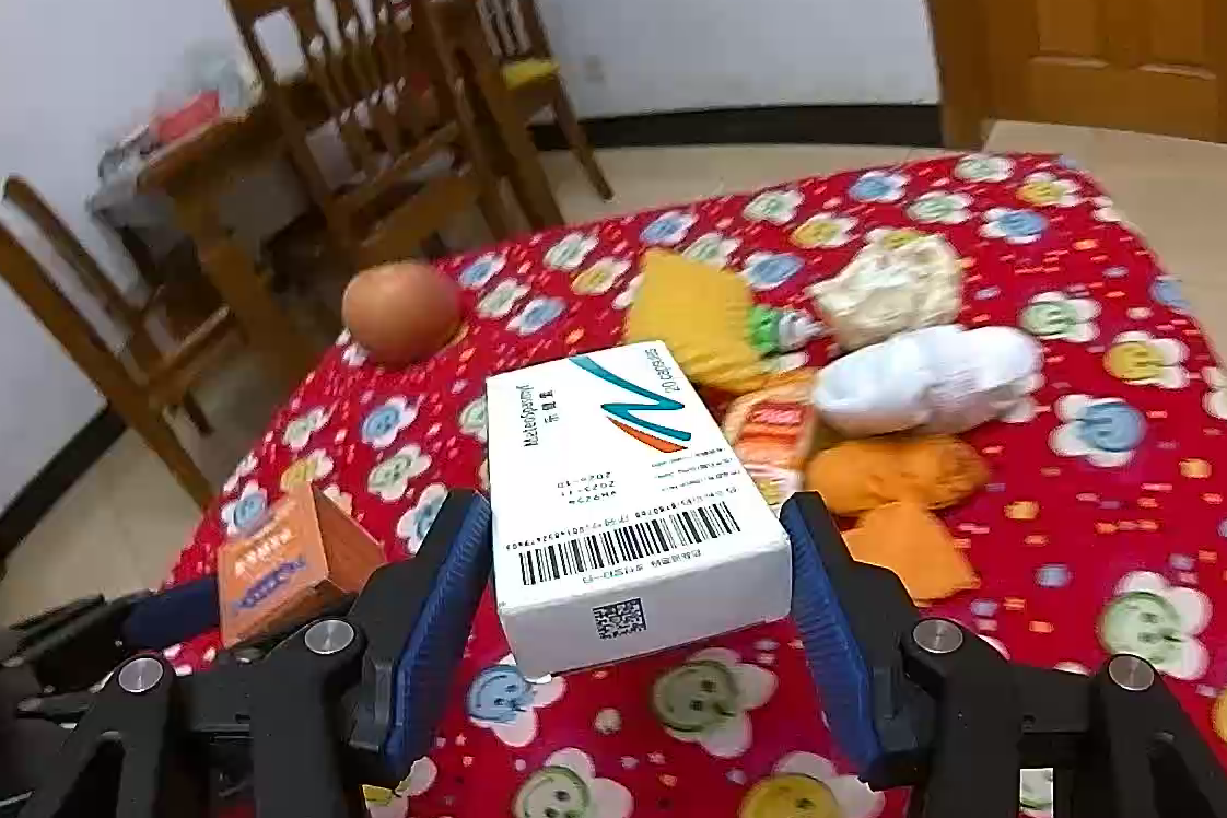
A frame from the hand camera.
Input: I'd like the distance from the camera to the white box. (in cm) A rough figure will do.
Output: about 11 centimeters
Input: How far back from the lens is the QR code? (in cm) A rough figure will do.
Output: about 10 centimeters
Input: Is the width of the white box above 10 centimeters?
Output: no
